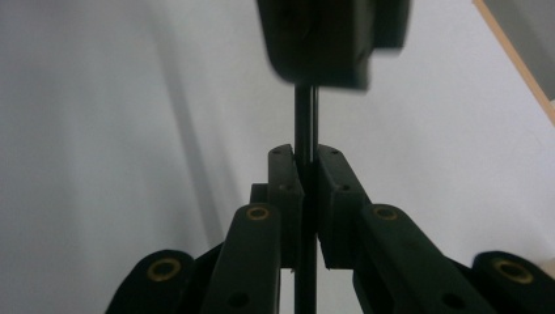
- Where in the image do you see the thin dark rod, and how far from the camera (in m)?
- (304, 118), 0.10 metres
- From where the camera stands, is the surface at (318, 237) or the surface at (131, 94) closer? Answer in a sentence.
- The surface at (318, 237) is nearer.
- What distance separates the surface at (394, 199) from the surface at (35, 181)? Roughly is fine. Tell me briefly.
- ~0.19 metres
